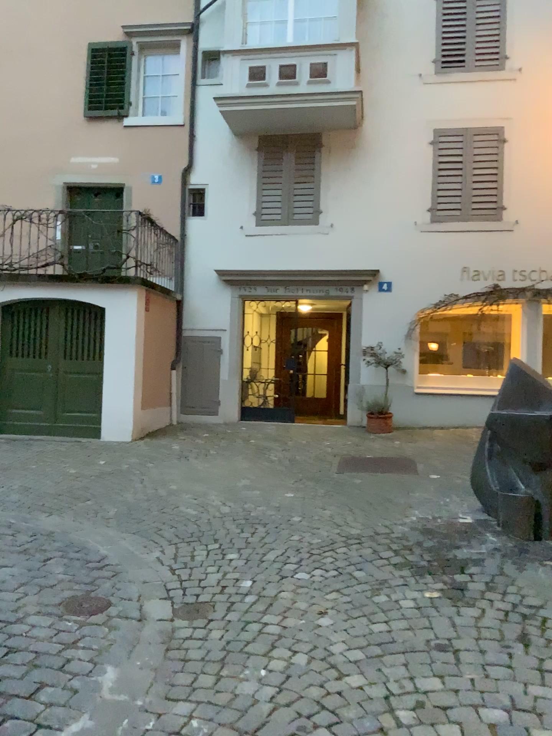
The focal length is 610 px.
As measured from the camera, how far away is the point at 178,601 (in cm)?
335

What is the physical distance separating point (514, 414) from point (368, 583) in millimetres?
1599

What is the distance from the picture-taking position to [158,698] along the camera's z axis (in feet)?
7.90

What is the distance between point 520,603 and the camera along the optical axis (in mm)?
3096

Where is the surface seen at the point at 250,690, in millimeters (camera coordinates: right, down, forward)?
(-99, 1323, 2449)

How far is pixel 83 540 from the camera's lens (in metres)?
4.32

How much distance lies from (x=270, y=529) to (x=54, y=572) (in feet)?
5.08

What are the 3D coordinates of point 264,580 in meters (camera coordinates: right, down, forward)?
(-0.06, 1.29, 3.58)

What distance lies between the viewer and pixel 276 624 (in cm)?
302

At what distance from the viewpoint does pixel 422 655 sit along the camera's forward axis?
2631 millimetres

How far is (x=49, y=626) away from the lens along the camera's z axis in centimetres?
296

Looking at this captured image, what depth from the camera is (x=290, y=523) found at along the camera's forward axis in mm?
4656

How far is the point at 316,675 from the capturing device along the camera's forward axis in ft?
8.27

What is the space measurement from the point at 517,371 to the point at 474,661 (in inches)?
103

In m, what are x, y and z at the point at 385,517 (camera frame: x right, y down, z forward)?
(0.84, 1.19, 4.62)
